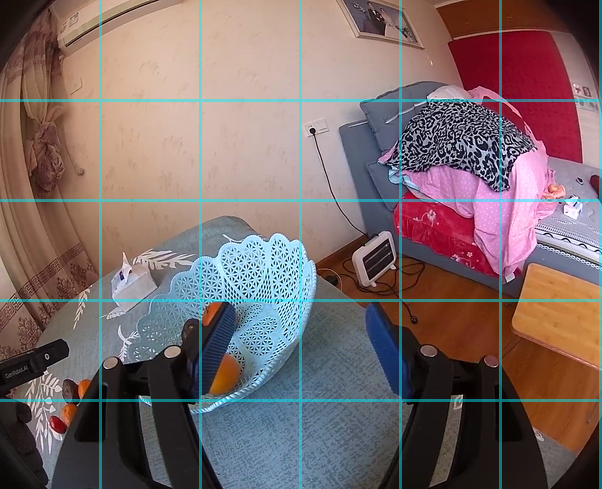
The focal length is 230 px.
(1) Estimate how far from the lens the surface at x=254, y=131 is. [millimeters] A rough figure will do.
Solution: 1173 mm
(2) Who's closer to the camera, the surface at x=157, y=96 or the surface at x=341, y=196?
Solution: the surface at x=157, y=96
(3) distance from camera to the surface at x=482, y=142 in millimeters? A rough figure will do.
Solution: 680 mm
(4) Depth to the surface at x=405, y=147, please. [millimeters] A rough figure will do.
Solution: 1188 mm
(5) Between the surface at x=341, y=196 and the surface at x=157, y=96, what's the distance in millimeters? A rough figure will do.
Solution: 1319 mm
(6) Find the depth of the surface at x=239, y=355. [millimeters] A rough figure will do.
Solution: 199 mm
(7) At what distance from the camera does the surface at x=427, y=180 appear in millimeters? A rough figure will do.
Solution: 1053 mm
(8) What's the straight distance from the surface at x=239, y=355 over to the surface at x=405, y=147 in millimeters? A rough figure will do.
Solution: 1393 mm
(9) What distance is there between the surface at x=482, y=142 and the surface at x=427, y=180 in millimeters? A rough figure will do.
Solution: 400 mm
